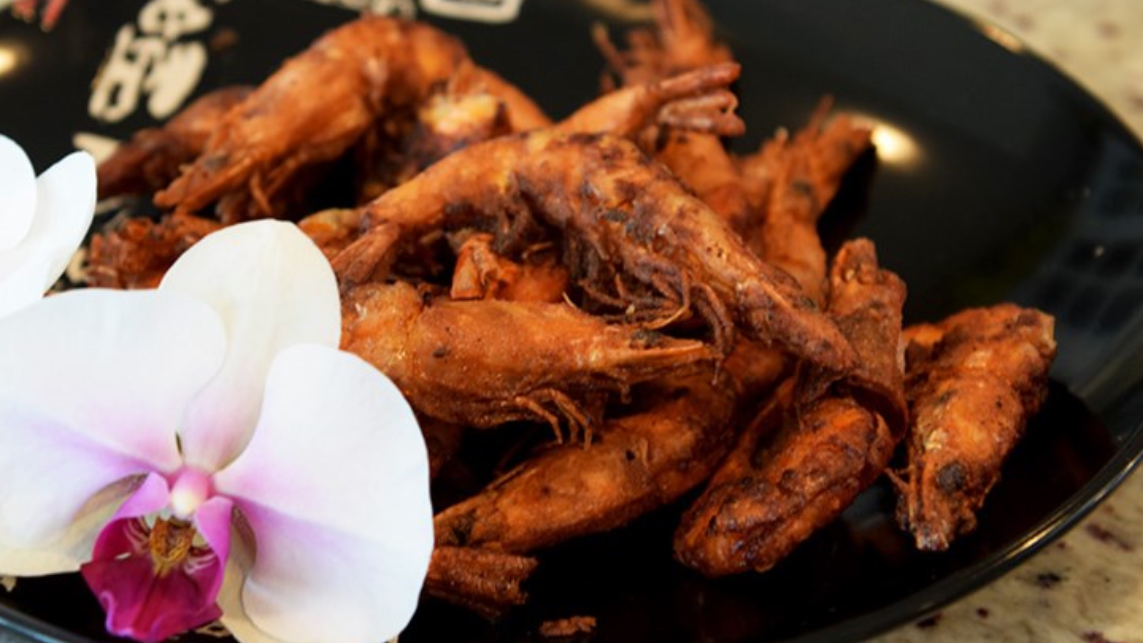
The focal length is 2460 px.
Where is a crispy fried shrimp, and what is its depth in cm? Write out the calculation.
Location: (605, 235)
Edges: (396, 188), (848, 345)
Size in the image = √((848 - 396)² + (345 - 188)²) = 478 px
True size ≈ 7.8 cm
Depth = focal length × true size / size in the image = 2460 × 7.8 / 478 = 40.1 cm
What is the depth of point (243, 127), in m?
0.446
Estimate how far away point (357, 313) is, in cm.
38.4
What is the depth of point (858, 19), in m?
0.494
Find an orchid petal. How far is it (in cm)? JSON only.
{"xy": [332, 504], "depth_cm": 35.9}
